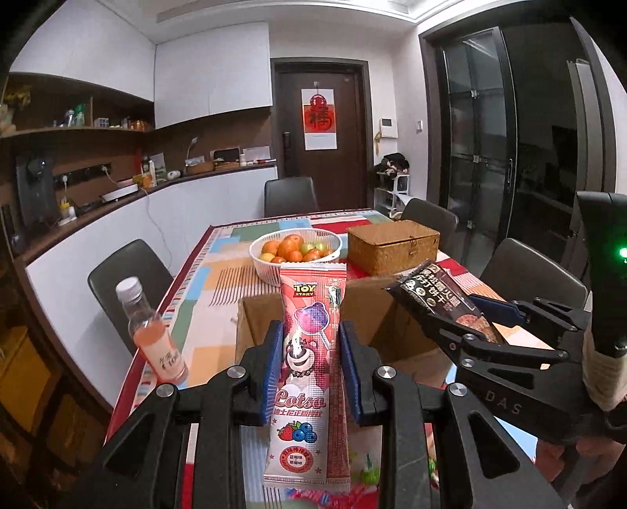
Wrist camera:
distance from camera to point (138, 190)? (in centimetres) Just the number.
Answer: 118.9
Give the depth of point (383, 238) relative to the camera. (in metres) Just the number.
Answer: 0.610
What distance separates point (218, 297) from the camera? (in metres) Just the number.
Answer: 0.576
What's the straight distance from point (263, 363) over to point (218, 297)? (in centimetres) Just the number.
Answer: 53.8
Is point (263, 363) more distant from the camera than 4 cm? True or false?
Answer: True.
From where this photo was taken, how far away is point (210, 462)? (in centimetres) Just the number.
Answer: 4.0
